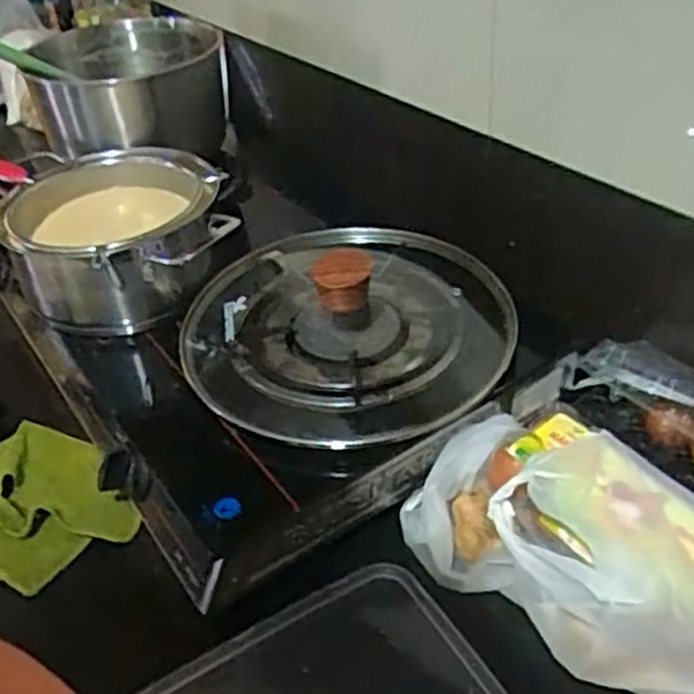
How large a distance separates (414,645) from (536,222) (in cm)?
40.6

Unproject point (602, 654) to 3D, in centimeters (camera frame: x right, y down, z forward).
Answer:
(16.3, 19.6, 50.4)

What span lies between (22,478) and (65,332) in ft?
0.451

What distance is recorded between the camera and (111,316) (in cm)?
72.6

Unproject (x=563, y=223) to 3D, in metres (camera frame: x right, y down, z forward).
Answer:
(0.206, -0.117, 0.746)

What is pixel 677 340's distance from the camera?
2.251 feet

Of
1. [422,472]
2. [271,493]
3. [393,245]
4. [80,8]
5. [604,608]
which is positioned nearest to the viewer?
[604,608]

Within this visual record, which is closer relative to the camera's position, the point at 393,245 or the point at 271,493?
the point at 271,493

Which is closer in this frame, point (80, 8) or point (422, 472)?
point (422, 472)

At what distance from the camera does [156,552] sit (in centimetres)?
64.4

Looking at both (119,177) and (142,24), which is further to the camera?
(142,24)

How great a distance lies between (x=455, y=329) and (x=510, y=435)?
0.110 metres

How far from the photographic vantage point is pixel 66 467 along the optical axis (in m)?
0.701

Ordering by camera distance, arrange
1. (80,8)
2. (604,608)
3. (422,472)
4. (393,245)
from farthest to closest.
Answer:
(80,8)
(393,245)
(422,472)
(604,608)

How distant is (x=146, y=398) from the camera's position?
77.8cm

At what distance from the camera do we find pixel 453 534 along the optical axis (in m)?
0.606

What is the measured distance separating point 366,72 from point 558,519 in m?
0.554

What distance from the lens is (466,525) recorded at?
1.991 feet

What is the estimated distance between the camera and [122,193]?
812 millimetres

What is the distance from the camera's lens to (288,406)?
62.1 cm

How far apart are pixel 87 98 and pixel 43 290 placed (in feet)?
0.784

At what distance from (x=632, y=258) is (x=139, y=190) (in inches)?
19.30

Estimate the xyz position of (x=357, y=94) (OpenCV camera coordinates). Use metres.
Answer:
(0.013, -0.294, 0.912)
